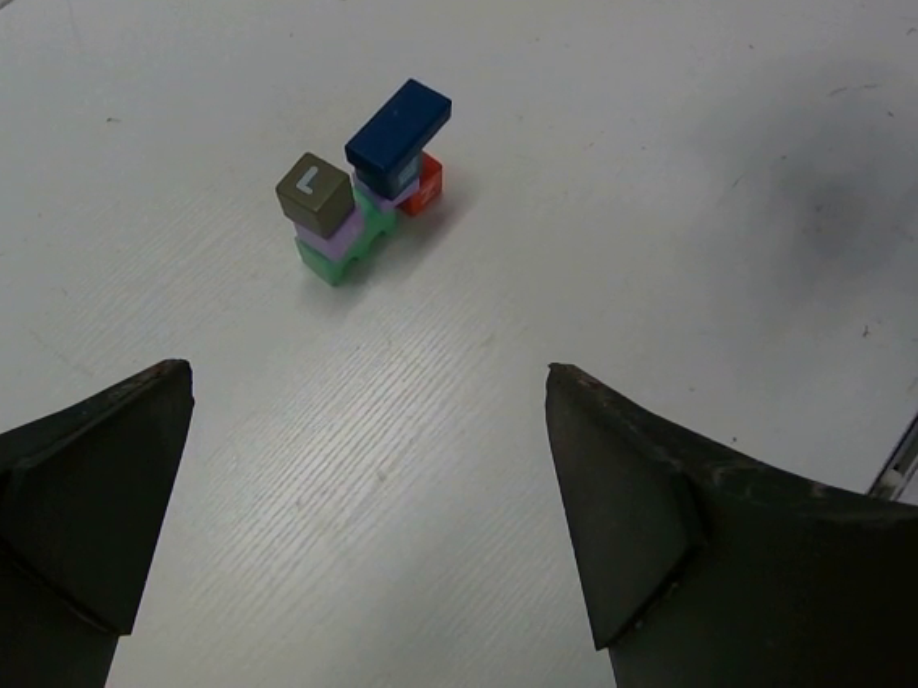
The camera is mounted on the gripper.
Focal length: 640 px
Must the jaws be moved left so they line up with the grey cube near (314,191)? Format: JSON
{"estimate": true}

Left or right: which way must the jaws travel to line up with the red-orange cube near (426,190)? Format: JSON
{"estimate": "right"}

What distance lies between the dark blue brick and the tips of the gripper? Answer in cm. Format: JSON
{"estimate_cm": 22.6}

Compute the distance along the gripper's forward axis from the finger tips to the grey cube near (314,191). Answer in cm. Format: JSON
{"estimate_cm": 17.4}

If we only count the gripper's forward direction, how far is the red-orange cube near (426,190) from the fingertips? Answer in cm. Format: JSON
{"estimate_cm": 23.6}

